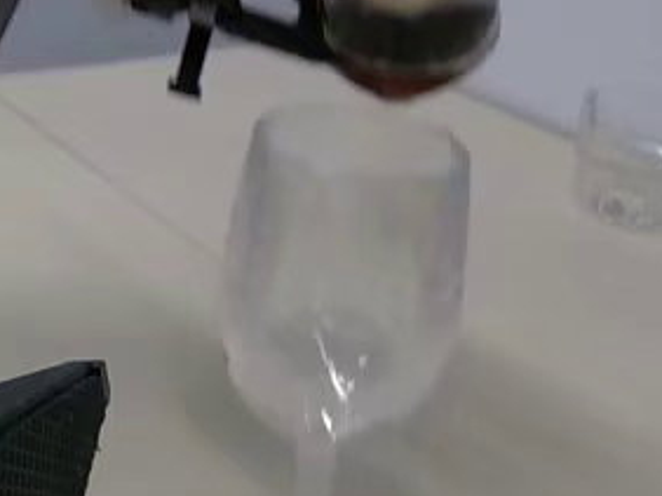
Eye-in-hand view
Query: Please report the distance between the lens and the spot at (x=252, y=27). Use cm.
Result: 32.2 centimetres
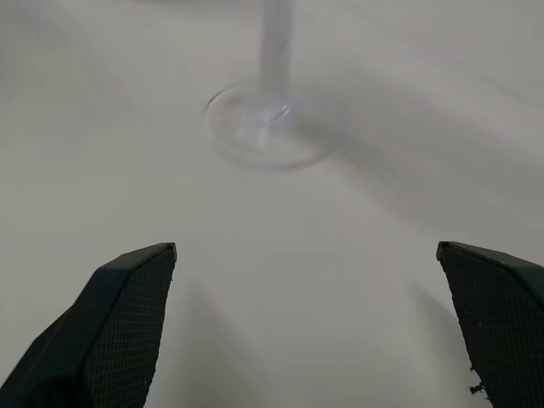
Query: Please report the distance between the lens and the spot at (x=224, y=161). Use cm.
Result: 18.4 centimetres
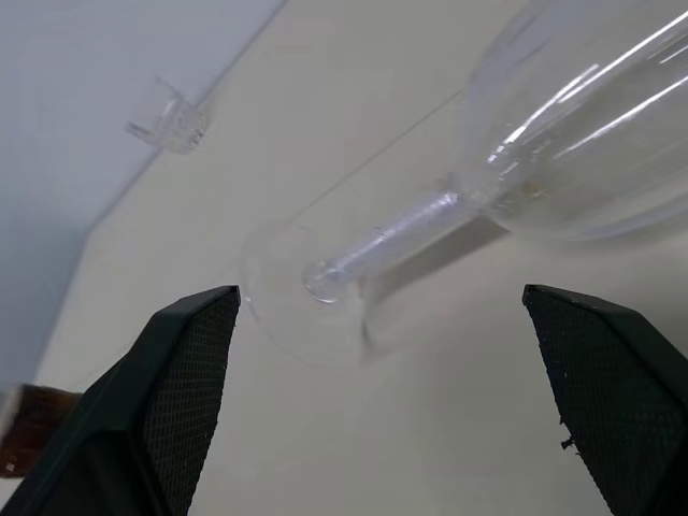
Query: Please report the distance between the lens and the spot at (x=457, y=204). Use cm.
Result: 18.8 centimetres
